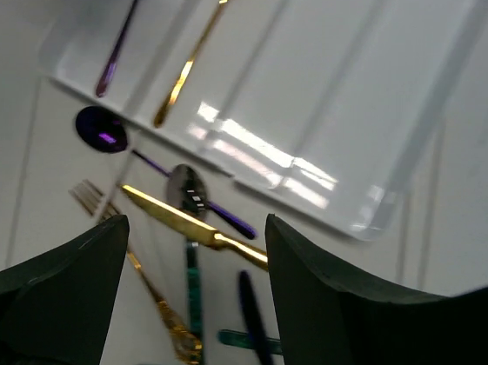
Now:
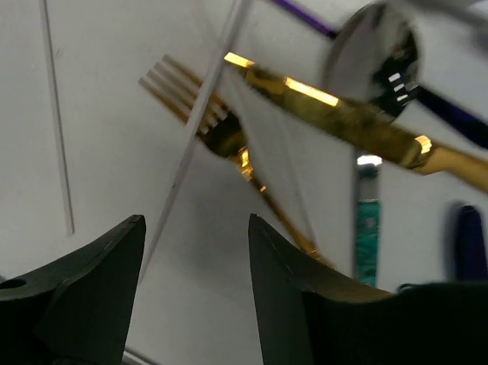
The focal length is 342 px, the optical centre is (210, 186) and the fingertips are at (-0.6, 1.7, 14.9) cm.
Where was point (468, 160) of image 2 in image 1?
[240, 243]
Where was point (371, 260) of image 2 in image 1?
[198, 307]
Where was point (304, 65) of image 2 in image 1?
[156, 190]
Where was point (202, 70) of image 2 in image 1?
[105, 189]
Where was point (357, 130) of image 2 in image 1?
[184, 225]
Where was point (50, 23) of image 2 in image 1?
[26, 160]
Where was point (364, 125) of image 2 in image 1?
[187, 222]
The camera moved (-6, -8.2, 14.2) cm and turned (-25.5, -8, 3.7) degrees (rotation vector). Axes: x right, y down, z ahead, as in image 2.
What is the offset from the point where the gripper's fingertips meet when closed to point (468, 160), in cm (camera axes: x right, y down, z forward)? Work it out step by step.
Match in image 1: (240, 243)
Lens distortion: small
Corrected for the turn = (240, 243) rotated by (25.5, 8, -3.7) degrees = (290, 83)
Disparity in x = 290 - 468 = -178 px
Pixels from centre = 290 - 210 = 80 px
Depth = (focal length × move right - pixels from centre × move ahead) / disparity = (342 × (-6) - 80 × 14.2) / (-178) = (-2052 - 1136) / (-178) = -3188 / (-178) = 17.9 cm
Right of the camera ≈ 13.7 cm
Down from the camera ≈ -1.4 cm
Offset = (right, down, depth) - fingertips = (13.7, -1.4, 17.9) - (-0.6, 1.7, 14.9) = (14.3, -3.1, 3.0) cm
Is that point where the fingertips would close? no
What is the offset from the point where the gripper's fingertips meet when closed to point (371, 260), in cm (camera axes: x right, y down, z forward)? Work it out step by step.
Match in image 1: (198, 307)
Lens distortion: small
Corrected for the turn = (198, 307) rotated by (25.5, 8, -3.7) degrees = (249, 149)
Disparity in x = 249 - 371 = -122 px
Pixels from centre = 249 - 210 = 39 px
Depth = (focal length × move right - pixels from centre × move ahead) / disparity = (342 × (-6) - 39 × 14.2) / (-122) = (-2052 - 553.8) / (-122) = -2605.8 / (-122) = 21.4 cm
Right of the camera = (x - centre x) × depth / focal length = (371 - 210) × 21.4 / 342 = 10.1 cm
Down from the camera = (y - centre y) × depth / focal length = (260 - 186) × 21.4 / 342 = 4.6 cm
Offset = (right, down, depth) - fingertips = (10.1, 4.6, 21.4) - (-0.6, 1.7, 14.9) = (10.7, 2.9, 6.5) cm
Is that point where the fingertips would close? no
